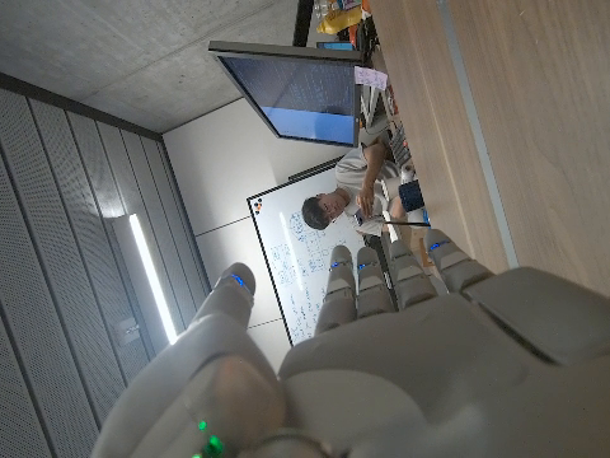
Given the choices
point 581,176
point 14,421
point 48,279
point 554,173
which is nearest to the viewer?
point 581,176

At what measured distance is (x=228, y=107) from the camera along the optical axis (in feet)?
7.949

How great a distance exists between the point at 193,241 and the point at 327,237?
3.971 ft

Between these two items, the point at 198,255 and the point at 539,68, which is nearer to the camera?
the point at 539,68

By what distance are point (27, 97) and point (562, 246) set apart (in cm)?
216.0

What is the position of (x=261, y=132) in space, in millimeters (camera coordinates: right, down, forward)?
(-367, -734, 2395)

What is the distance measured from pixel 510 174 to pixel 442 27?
158 mm

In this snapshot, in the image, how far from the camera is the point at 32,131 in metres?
1.454

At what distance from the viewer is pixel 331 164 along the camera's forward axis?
207.5 cm

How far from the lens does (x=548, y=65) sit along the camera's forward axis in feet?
0.586

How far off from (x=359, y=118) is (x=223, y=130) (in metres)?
1.791

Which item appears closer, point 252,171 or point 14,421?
point 14,421

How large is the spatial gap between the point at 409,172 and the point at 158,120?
2.071 meters

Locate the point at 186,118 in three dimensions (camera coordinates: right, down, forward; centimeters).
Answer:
(-99.6, -84.3, 240.7)

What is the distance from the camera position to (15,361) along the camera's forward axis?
3.573 feet

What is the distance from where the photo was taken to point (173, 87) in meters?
1.954

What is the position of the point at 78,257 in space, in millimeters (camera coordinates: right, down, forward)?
(-1183, 139, 1465)

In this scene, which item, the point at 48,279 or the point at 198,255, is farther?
the point at 198,255

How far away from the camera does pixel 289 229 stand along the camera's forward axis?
212.9cm

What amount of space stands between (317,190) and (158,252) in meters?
1.223

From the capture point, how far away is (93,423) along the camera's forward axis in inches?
50.31

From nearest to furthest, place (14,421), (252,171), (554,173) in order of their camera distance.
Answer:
(554,173) → (14,421) → (252,171)

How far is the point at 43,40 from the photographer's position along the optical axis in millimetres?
1311
